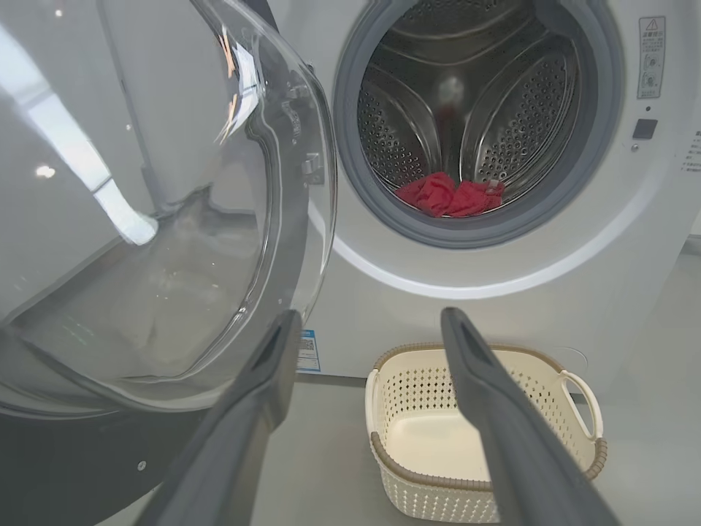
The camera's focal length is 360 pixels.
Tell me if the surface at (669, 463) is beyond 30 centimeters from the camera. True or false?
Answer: true
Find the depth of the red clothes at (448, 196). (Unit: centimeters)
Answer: 52.8 centimeters
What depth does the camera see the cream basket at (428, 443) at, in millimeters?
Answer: 544 millimeters
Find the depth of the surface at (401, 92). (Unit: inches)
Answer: 28.0 inches
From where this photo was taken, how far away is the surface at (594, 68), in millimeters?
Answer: 355 millimeters
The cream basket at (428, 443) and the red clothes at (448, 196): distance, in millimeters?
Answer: 372 millimeters
